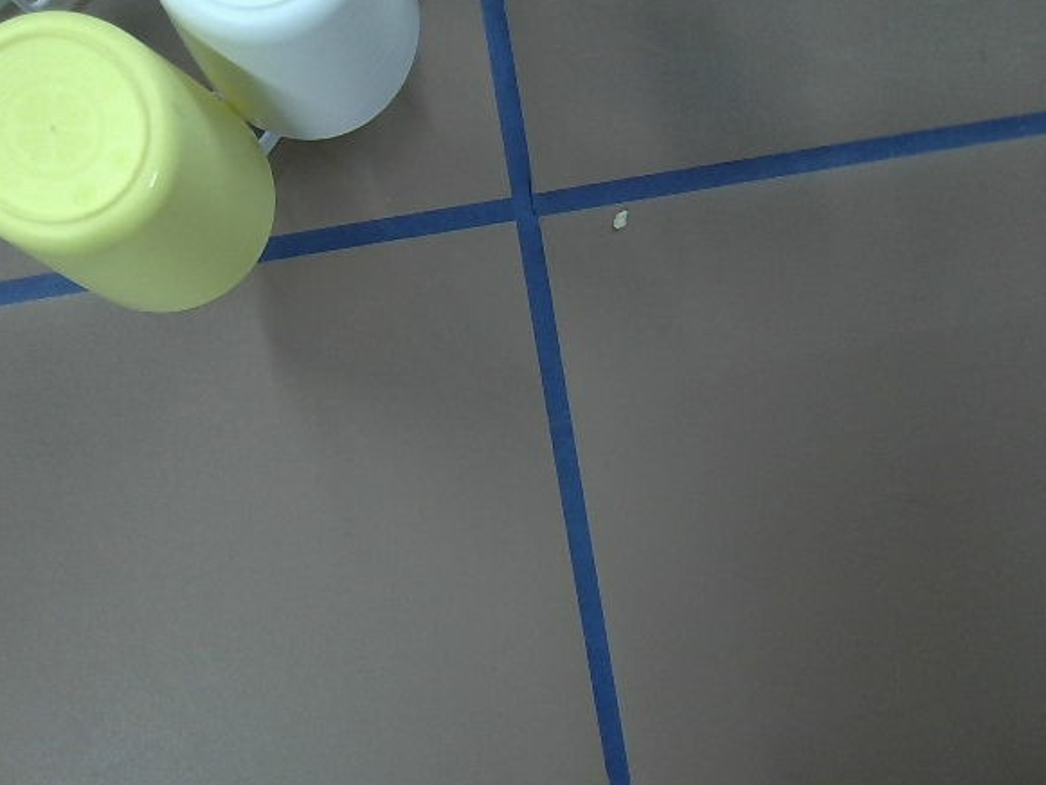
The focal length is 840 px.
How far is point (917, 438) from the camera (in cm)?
36.6
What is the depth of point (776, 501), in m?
0.366
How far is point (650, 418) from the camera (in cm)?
36.3
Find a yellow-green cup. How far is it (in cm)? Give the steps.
Pixel: (96, 157)
Endpoints: (43, 261), (168, 63)
Span in the image = sqrt((168 - 43)^2 + (261 - 63)^2) = 234 px
Physical span ≈ 5.7 cm
Distance = focal length * physical span / span in the image = 840 * 5.7 / 234 = 20.5 cm
